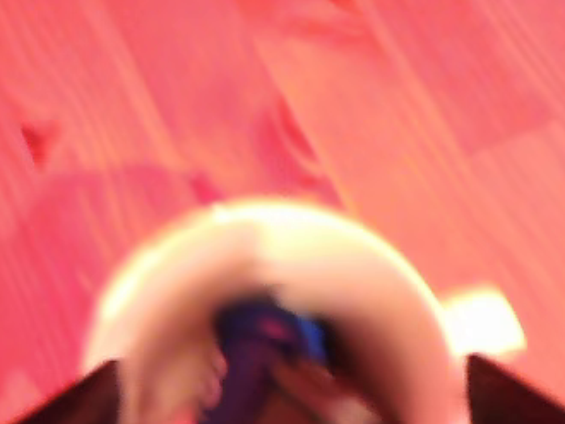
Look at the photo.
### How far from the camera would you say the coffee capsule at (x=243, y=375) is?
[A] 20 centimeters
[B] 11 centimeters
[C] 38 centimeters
A

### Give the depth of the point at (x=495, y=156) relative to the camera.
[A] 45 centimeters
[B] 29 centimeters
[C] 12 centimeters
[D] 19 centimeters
B

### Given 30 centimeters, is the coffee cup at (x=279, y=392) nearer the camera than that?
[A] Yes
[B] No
A

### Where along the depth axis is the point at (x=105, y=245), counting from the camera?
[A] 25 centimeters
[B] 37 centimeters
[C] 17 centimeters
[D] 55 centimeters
A

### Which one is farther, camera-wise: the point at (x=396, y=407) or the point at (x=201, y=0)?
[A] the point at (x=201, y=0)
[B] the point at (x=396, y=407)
A

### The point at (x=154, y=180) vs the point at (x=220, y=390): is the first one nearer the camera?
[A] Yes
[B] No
B

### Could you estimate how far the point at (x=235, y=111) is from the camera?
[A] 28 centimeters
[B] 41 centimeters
A

